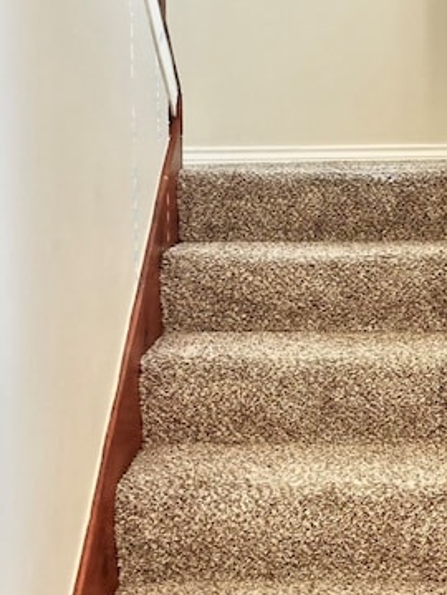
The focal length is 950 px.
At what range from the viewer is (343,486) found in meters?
1.82

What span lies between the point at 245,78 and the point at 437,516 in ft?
6.52

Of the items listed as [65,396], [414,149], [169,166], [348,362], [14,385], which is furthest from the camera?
[414,149]

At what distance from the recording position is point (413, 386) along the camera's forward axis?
1999 mm

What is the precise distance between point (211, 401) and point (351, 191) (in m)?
0.77

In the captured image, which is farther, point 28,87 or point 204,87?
point 204,87

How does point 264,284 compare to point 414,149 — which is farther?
point 414,149

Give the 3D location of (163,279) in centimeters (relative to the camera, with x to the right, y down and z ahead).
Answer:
(-14, -5, 233)

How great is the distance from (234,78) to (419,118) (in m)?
0.69

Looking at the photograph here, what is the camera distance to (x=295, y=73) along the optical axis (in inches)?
131

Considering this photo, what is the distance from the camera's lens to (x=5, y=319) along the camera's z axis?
133 cm

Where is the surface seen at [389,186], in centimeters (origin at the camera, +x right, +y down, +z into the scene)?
(44, -29, 248)

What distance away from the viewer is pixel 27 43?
139 cm

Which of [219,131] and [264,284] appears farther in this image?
[219,131]

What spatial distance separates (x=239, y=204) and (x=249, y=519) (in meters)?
0.97

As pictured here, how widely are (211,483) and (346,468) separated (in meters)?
0.26

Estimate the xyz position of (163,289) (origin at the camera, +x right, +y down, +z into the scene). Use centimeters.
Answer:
(-14, -2, 233)

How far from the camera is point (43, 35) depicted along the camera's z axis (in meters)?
1.46

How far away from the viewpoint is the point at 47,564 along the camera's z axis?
5.12 feet

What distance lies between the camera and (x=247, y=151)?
340 centimetres

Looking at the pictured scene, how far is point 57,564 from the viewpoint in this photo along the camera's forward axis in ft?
5.29

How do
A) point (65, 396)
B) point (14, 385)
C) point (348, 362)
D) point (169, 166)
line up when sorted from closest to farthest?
point (14, 385) → point (65, 396) → point (348, 362) → point (169, 166)

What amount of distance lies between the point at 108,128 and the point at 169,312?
593 mm
